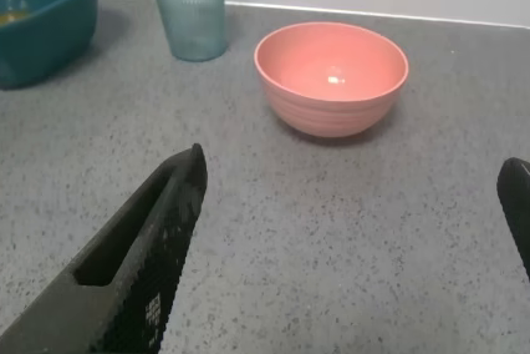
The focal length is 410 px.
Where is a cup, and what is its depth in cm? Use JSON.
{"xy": [188, 6], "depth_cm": 45.3}
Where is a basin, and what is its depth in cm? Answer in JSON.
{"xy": [47, 34], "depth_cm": 41.6}
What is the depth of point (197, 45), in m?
0.491
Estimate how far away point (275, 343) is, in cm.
26.3
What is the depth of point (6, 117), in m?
0.409
